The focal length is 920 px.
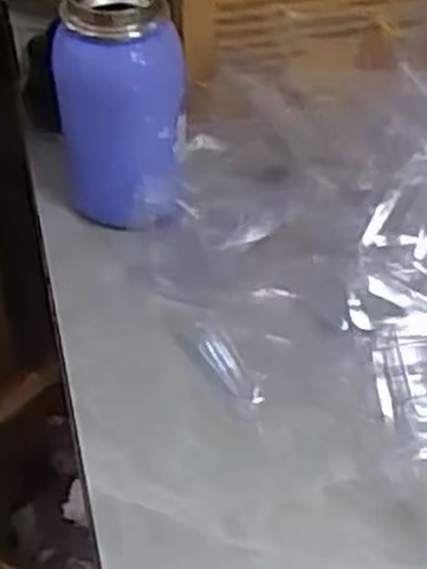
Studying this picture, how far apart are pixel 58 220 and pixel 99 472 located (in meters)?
0.198

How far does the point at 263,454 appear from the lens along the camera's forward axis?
47.4cm

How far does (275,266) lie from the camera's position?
0.567 meters

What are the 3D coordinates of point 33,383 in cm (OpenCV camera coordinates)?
(-15.7, 8.8, 82.3)

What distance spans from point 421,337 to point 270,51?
0.255 metres

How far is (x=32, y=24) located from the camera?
789mm

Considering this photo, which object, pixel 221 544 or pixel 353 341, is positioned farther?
pixel 353 341

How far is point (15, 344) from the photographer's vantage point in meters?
0.868

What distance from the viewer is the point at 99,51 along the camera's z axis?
512 mm

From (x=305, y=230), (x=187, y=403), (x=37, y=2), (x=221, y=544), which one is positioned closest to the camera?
(x=221, y=544)

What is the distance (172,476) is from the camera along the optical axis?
0.465m

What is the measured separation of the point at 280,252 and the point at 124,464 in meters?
0.171

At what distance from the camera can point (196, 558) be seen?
1.424ft

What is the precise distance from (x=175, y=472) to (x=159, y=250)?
0.166 meters

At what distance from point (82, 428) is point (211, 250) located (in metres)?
0.150

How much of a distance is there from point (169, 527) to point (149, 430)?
5.9cm

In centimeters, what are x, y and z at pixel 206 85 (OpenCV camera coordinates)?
(-0.4, -13.5, 63.8)

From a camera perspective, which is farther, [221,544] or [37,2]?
[37,2]

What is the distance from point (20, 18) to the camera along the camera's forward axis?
80.6 centimetres

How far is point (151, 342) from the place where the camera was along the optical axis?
537mm

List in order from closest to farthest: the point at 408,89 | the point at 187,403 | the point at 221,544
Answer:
the point at 221,544
the point at 187,403
the point at 408,89

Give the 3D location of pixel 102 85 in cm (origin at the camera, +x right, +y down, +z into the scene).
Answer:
(-6.2, -11.1, 52.7)

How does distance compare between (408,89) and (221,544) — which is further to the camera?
(408,89)
